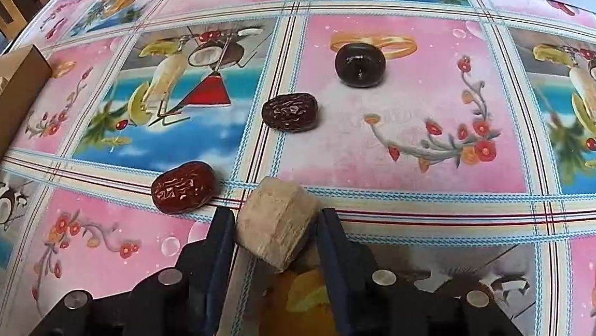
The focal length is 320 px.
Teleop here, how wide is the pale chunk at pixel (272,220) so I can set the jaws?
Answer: 0.026 m
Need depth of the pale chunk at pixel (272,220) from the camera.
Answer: 0.109 m
